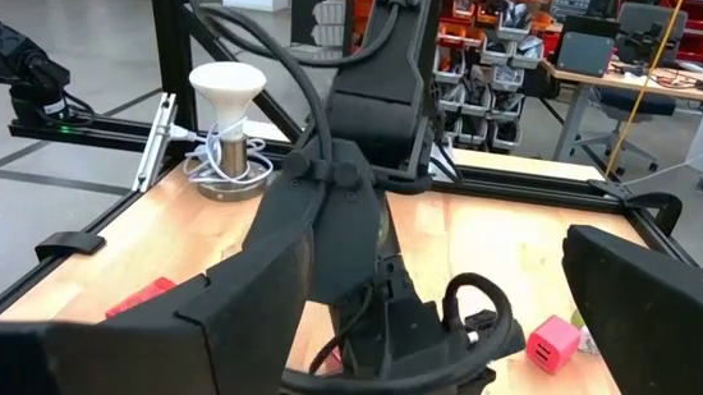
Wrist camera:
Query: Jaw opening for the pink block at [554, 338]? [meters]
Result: 0.041 m.
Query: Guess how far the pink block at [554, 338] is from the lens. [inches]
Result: 14.9 in.
